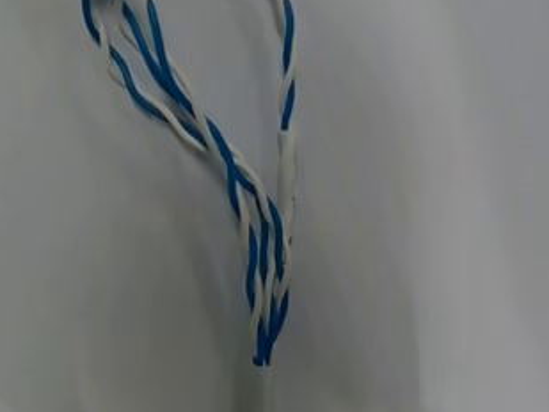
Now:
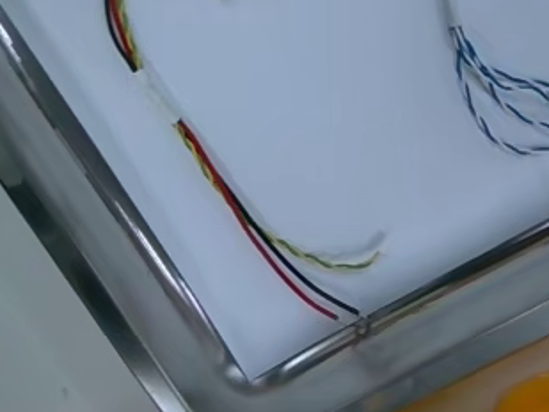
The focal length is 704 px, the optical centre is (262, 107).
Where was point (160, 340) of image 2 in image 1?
out of view
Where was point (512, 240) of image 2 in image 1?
out of view
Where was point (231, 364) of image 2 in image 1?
out of view
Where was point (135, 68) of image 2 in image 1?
out of view
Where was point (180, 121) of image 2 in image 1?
out of view
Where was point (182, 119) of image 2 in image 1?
out of view
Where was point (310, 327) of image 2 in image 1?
out of view
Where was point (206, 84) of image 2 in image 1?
out of view
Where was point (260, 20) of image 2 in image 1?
out of view
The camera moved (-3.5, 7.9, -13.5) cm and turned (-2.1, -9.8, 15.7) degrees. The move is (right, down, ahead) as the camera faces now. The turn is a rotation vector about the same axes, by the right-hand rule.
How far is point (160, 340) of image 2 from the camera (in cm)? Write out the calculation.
Match in image 1: out of view, so can't triangulate
Depth ≈ 26.2 cm
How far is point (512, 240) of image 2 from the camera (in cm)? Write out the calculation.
Match in image 1: out of view, so can't triangulate
Depth ≈ 26.2 cm
